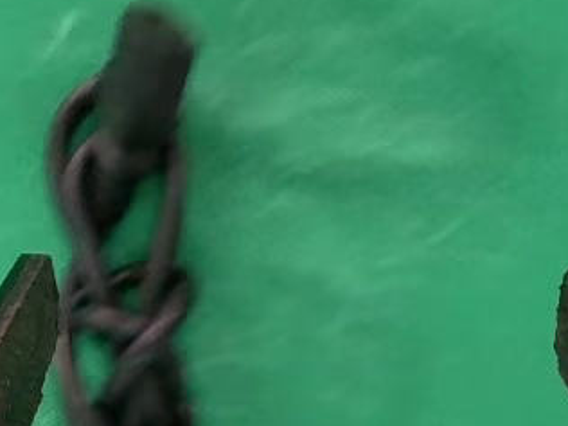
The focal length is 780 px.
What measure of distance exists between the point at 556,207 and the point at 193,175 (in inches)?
4.08

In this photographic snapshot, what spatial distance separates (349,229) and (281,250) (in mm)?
20

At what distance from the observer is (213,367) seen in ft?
0.74

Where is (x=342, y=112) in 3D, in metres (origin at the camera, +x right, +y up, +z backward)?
(0.016, 0.027, -0.217)

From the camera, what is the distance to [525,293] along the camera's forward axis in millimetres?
229

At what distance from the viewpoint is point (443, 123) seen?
22.0 centimetres

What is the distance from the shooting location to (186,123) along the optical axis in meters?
0.21

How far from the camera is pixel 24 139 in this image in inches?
8.40

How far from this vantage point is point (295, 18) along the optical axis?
21.2 cm

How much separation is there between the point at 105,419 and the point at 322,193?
8.5 cm

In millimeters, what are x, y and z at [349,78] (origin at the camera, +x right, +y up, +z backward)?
(18, 37, -216)

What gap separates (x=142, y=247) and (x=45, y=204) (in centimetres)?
3.0

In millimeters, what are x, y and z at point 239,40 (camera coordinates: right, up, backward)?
(-12, 46, -212)

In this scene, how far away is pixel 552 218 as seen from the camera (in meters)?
0.23

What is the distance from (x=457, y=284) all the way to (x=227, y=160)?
7.5 cm

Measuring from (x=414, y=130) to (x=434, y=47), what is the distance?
0.02 metres

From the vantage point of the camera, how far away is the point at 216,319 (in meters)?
0.22

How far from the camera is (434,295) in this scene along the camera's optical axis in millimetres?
226
